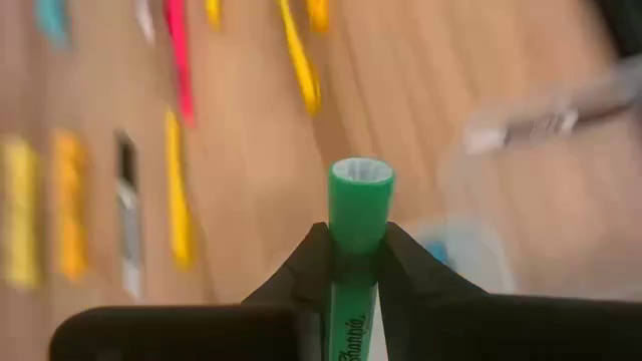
camera range to the point at <260, 141>: 281 mm
the point at <24, 23> depth: 306 mm
the point at <148, 64> distance from lens: 296 mm
the point at <261, 85> to the point at <260, 141> dist: 52 mm
estimated 3D distance, the point at <436, 239> to the point at <148, 64>: 296 mm
